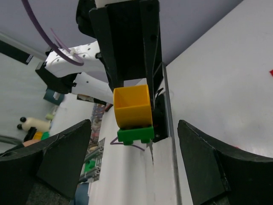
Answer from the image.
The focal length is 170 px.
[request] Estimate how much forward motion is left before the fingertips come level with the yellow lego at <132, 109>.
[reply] Depth-wise, along the approach, the yellow lego at <132, 109> lies in front of the fingers by 0.2in.
